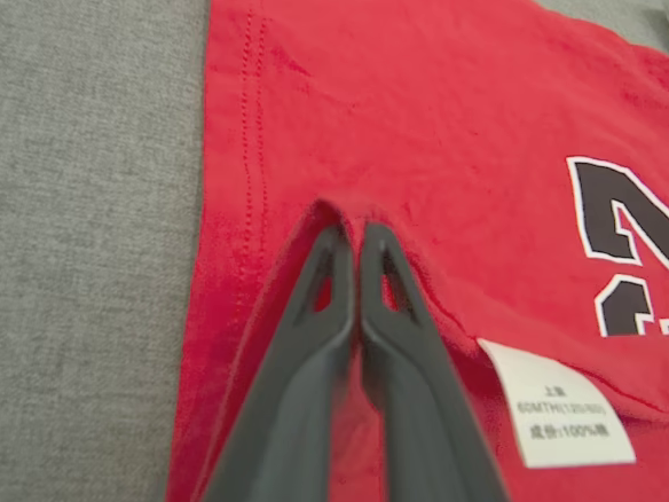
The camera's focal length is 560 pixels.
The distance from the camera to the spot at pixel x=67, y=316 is 128 millimetres.
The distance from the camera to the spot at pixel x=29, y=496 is 117 millimetres.
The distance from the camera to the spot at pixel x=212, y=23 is 167 millimetres.
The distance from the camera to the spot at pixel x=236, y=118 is 160 millimetres.
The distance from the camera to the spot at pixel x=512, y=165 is 201 millimetres.
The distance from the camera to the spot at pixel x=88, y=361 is 128 millimetres.
